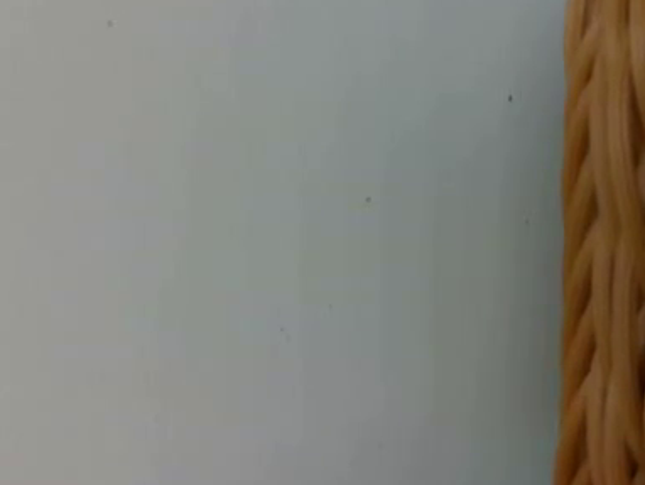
**Question:** How far off is the surface at x=53, y=63 from the surface at x=39, y=365, in centimeters? Tell me briefly.
**Answer:** Close to 5.4 cm.

**Question:** How far does the surface at x=63, y=403 lie from the point of view of this shot, in centimeters? Tell me briefly.
**Answer:** Looks like 19.4 cm.

**Question:** the depth at the surface at x=14, y=112, in centimeters? Tell me briefly.
**Answer:** 18.5 cm.

**Question:** what depth is the surface at x=7, y=220 at
[centimeters] Tell me briefly.
**Answer:** Roughly 18.6 cm.

**Question:** Tell me if the surface at x=53, y=63 is beyond 7.5 cm from the camera. Yes or no?
**Answer:** yes

